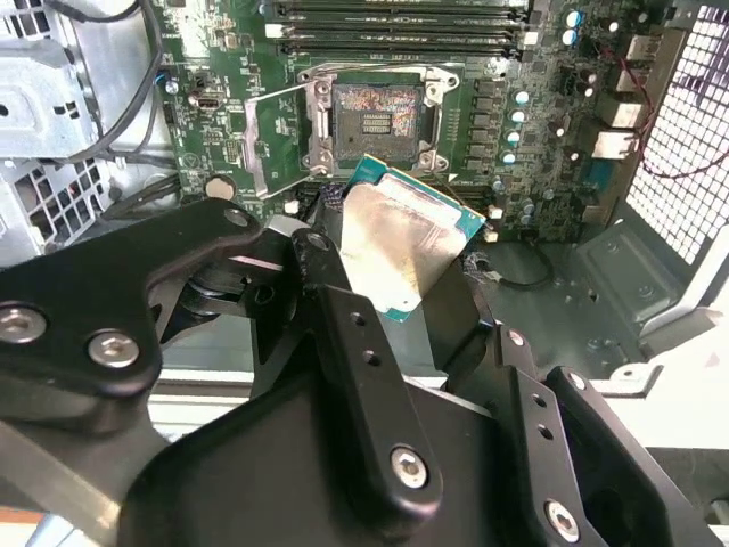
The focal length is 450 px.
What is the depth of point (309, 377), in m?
0.078
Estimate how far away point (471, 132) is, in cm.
30.2
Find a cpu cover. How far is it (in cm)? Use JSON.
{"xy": [253, 135], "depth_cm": 30.6}
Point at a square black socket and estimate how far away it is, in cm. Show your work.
Pixel: (376, 114)
Opposite edges: (332, 124), (423, 124)
Apparent size = 423 - 332 = 91 px
True size ≈ 6.1 cm
Depth = focal length * true size / apparent size = 450 * 6.1 / 91 = 30.2 cm
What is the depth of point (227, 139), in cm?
31.2
